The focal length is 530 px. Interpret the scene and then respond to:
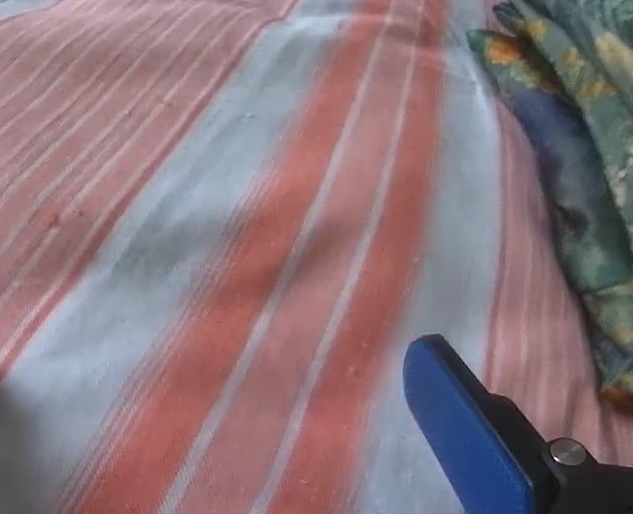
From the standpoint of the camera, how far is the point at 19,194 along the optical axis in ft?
0.33

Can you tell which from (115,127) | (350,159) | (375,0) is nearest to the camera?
(115,127)

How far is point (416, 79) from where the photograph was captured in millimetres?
183

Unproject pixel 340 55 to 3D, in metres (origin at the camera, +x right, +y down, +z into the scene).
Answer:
(0.010, -0.068, 0.177)

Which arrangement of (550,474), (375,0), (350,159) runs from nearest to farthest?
(550,474) < (350,159) < (375,0)

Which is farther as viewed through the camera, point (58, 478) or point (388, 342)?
point (388, 342)

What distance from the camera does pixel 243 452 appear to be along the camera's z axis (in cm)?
8.7

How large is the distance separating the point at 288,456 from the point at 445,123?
122 mm

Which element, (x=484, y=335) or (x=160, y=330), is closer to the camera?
(x=160, y=330)

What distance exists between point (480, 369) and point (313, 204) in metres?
0.06

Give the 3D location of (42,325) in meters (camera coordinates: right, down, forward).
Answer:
(-0.048, 0.013, 0.086)

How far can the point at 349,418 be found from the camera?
98 mm

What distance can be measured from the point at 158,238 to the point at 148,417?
3.8 centimetres

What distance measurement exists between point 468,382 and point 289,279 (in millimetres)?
44

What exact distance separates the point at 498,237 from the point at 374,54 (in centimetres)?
8.3

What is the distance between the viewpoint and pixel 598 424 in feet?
0.38

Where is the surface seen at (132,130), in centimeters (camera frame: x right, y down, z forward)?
(-4.4, -3.1, 12.2)

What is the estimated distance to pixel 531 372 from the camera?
120mm

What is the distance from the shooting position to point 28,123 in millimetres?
111

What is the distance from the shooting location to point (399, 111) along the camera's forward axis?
0.544 feet

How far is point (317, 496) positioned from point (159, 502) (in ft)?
0.09

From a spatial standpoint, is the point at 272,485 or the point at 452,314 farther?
the point at 452,314

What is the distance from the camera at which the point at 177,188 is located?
11.6 centimetres
